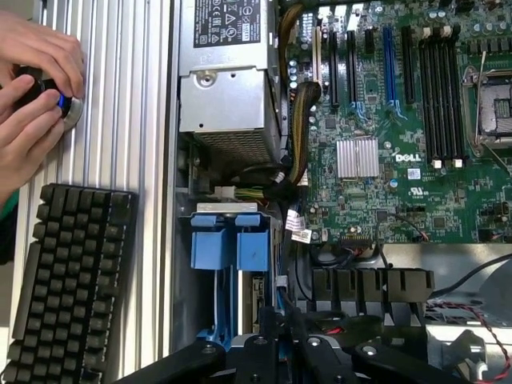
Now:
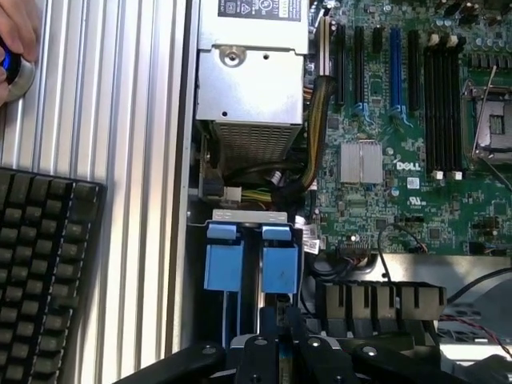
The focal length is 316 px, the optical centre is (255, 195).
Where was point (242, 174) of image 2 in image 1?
[235, 174]
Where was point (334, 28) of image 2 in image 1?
[325, 36]
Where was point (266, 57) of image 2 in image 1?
[233, 75]
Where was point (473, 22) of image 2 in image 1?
[470, 9]
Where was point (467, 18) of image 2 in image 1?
[463, 7]
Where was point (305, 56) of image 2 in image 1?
[266, 70]
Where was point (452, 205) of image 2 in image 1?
[457, 193]
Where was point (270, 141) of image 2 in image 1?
[250, 144]
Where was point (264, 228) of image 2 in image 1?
[238, 216]
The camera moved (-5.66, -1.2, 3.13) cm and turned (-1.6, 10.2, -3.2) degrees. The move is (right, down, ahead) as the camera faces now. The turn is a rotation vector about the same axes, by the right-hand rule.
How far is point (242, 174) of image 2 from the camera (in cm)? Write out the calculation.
In image 1: (235, 174)
Lens distortion: small
Without the rotation = (235, 174) rotated by (1.6, -10.2, 3.2) degrees = (179, 162)
Shift in x = 179 - 242 = -63 px
Pixels from centre = 179 - 255 = -76 px
Depth = (focal length · move right - pixels from centre · move ahead) / shift = (316 · (-5.66) - (-76) · 3.13) / (-63) = (-1788.56 - (-237.88)) / (-63) = -1550.68 / (-63) = 24.6 cm
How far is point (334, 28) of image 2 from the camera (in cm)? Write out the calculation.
In image 1: (325, 36)
Lens distortion: small
Without the rotation = (325, 36) rotated by (1.6, -10.2, 3.2) degrees = (277, 32)
Shift in x = 277 - 334 = -57 px
Pixels from centre = 277 - 255 = 22 px
Depth = (focal length · move right - pixels from centre · move ahead) / shift = (316 · (-5.66) - 22 · 3.13) / (-57) = (-1788.56 - 68.86) / (-57) = -1857.42 / (-57) = 32.6 cm
